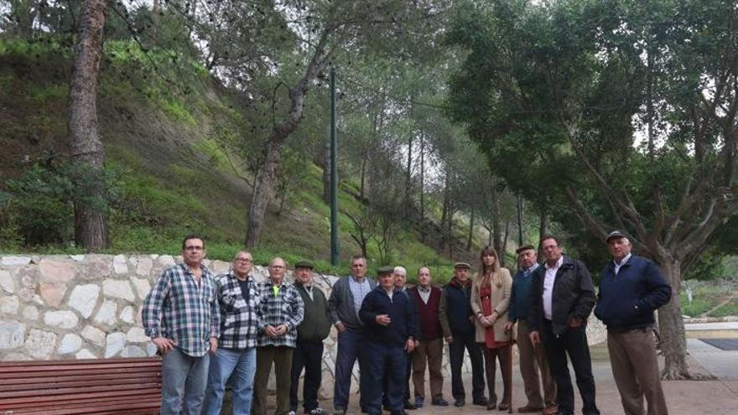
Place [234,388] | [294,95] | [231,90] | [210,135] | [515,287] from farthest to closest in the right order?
[231,90] > [210,135] > [294,95] > [515,287] > [234,388]

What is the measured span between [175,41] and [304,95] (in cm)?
265

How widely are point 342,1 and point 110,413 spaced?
29.6ft

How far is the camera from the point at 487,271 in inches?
292

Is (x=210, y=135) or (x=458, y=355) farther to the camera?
(x=210, y=135)

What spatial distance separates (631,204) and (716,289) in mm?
46153

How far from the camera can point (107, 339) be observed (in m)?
6.86

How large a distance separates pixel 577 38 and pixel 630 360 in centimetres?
567

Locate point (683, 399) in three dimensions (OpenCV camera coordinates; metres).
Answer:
(3.73, 2.28, 7.76)

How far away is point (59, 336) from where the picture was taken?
256 inches

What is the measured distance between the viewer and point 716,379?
9641mm

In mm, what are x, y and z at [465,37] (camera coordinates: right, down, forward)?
(1591, -2796, 10758)

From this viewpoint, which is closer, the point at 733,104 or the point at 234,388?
the point at 234,388

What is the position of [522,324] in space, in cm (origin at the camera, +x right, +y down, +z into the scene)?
(167, 128, 715)

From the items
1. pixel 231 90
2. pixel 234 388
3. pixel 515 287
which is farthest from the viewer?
pixel 231 90

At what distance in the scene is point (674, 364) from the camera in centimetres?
984

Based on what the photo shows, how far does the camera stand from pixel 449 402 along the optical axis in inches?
316

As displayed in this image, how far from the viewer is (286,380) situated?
670 cm

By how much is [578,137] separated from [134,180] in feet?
32.7

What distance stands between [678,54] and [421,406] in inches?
244

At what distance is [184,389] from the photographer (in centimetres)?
545

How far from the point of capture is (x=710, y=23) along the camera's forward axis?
9.17m

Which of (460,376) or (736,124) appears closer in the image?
(460,376)
